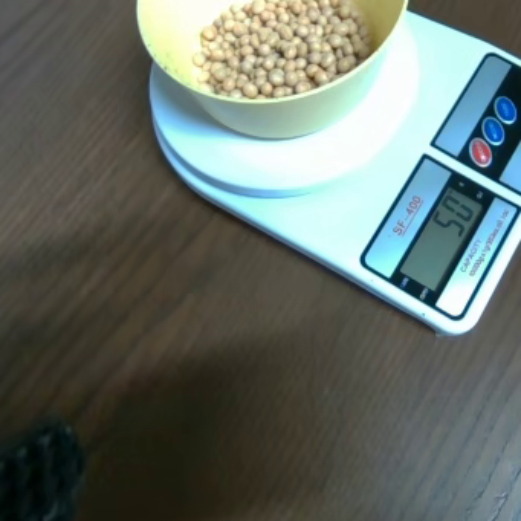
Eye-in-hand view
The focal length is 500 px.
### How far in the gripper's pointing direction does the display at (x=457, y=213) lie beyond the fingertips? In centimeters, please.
16.2 cm.

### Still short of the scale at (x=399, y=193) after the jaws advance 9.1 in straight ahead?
Nope.

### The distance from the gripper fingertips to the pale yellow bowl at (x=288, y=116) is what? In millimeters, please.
159 mm.

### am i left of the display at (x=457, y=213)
Yep.

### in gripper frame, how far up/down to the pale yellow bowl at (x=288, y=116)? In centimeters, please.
3.9 cm up.

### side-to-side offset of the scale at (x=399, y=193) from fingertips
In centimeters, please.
4.2 cm right.

